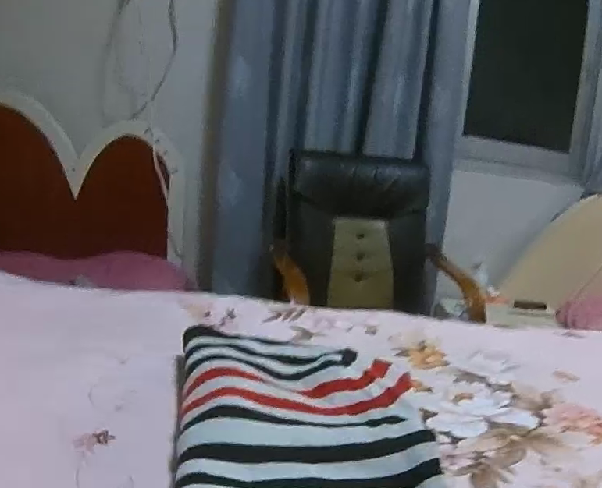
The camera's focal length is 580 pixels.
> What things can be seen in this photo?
A striped garment, a floral bedspread, a chair, curtains, a window, headboards and some hanging cables.
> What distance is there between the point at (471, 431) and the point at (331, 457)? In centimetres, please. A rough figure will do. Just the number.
19
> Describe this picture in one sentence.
A folded striped garment lies on a pink floral bedspread, with a dark chair, grey-blue curtains and a window behind it.
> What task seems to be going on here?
Folding clothes
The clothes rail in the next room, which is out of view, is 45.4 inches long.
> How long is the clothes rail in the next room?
45.4 inches
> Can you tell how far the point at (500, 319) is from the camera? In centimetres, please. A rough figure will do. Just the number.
193
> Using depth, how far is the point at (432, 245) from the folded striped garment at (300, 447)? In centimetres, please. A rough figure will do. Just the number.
146
